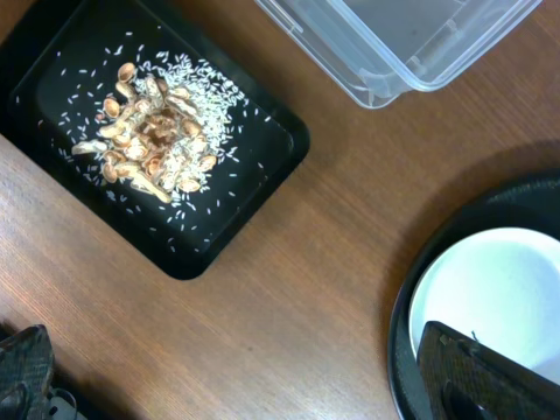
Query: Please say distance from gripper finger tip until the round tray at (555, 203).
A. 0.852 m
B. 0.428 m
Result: B
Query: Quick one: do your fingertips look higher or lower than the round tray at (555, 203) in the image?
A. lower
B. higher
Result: A
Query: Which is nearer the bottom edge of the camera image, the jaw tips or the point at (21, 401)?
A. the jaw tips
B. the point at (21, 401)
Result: B
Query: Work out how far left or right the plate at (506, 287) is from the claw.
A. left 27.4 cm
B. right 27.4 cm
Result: B
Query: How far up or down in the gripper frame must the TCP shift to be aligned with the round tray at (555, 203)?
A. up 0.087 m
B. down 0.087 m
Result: B
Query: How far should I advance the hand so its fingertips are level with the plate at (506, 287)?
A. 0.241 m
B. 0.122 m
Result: A
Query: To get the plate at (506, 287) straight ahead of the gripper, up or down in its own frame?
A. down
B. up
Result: A
